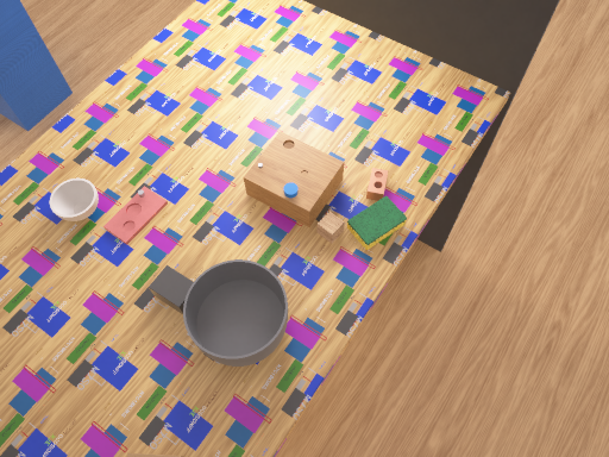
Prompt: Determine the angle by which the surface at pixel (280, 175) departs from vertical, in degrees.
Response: 90°

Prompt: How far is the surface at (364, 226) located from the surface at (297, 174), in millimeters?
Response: 175 millimeters

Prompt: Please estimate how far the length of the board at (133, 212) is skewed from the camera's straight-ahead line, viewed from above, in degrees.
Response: 38°

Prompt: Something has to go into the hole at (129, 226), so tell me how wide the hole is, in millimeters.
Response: 26 millimeters

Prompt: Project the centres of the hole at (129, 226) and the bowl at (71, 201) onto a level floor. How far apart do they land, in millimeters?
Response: 122 millimeters

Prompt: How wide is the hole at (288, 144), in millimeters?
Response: 25 millimeters

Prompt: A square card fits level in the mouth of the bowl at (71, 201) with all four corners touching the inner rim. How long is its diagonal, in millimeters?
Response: 86 millimeters

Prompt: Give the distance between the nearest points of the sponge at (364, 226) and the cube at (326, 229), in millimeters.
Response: 10 millimeters

